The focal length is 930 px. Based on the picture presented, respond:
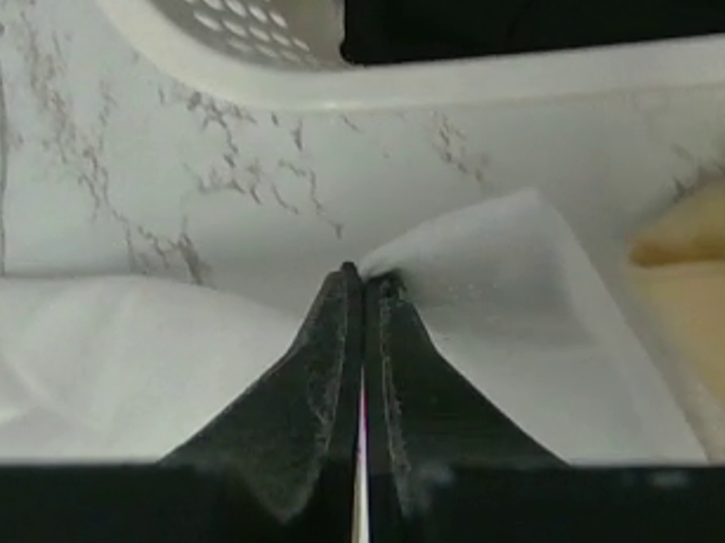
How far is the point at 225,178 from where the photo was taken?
306mm

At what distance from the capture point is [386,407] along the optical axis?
9.4 cm

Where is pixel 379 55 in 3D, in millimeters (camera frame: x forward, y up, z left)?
(250, 59, -5)

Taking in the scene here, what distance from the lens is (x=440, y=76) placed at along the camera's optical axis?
0.194 metres

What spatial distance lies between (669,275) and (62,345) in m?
0.191

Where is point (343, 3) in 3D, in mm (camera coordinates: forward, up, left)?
(281, 83, 6)

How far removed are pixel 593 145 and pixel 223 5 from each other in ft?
0.375

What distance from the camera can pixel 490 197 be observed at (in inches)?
10.99

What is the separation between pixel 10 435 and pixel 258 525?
0.298 m

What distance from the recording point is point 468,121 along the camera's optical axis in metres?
0.281

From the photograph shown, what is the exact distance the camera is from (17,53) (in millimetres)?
332

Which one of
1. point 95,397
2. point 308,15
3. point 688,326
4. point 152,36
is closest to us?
point 152,36

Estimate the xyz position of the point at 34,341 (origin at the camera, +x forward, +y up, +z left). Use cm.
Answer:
(31.1, -2.3, 10.9)

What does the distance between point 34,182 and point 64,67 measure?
0.043 meters

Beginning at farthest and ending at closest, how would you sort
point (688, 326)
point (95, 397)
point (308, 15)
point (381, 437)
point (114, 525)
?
1. point (95, 397)
2. point (308, 15)
3. point (688, 326)
4. point (381, 437)
5. point (114, 525)

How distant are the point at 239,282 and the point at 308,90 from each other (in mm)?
113

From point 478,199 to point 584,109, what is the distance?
0.042 meters

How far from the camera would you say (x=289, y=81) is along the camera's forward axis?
0.204 m

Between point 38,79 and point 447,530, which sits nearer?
point 447,530

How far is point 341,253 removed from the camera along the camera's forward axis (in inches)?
11.55

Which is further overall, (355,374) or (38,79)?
(38,79)

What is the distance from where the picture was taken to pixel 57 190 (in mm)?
326

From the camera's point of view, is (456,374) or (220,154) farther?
(220,154)
